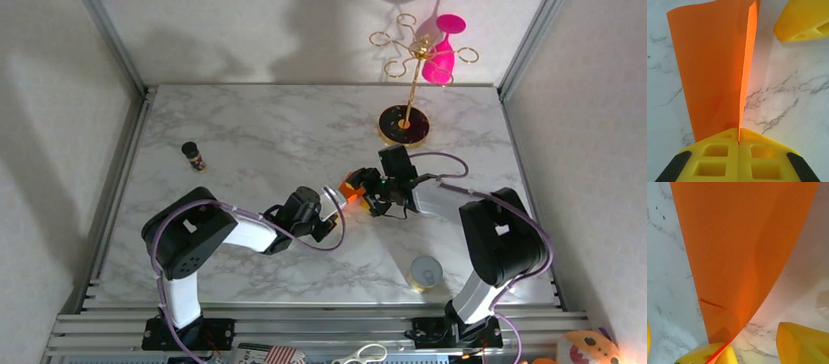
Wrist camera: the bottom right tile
Estimate how far from the lens the paper near <748, 227> is. Give it in centimeters. -> 10.1
Gripper-to-paper near <748, 227> alignment offset, please. Give it in centimeters. Count right and up as positive. -> 1.7, 4.2
